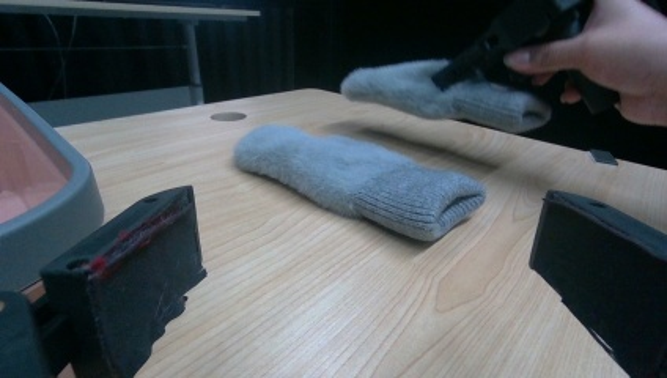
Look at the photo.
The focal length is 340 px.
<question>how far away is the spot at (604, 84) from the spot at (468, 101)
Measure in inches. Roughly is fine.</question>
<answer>~4 inches</answer>
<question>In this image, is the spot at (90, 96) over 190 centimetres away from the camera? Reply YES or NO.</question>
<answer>NO</answer>
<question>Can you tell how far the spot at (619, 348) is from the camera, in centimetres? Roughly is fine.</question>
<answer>About 7 centimetres.</answer>
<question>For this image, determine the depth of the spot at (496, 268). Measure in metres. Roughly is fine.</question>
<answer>That's 0.21 metres.</answer>
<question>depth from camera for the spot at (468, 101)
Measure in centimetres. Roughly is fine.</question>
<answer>It's roughly 32 centimetres from the lens.</answer>
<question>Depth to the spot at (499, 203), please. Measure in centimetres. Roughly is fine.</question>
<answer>Maybe 29 centimetres.</answer>
